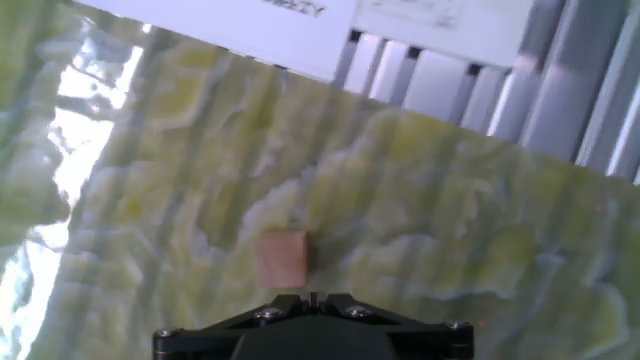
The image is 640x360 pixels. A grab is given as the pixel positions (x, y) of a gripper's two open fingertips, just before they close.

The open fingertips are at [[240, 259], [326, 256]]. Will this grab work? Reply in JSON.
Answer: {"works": true}

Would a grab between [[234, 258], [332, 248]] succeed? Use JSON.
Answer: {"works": true}

